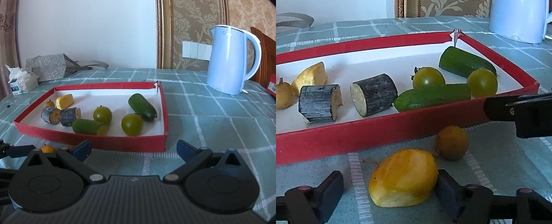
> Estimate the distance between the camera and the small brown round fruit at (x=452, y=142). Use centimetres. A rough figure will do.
18
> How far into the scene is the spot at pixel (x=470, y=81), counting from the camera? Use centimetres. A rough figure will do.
26
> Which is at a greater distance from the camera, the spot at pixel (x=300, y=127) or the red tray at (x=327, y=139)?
spot at pixel (x=300, y=127)
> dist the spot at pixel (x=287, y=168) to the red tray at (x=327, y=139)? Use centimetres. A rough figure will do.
4
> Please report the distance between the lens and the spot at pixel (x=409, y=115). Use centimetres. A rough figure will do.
18
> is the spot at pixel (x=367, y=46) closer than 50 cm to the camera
yes
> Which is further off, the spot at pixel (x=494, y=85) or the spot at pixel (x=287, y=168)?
spot at pixel (x=494, y=85)
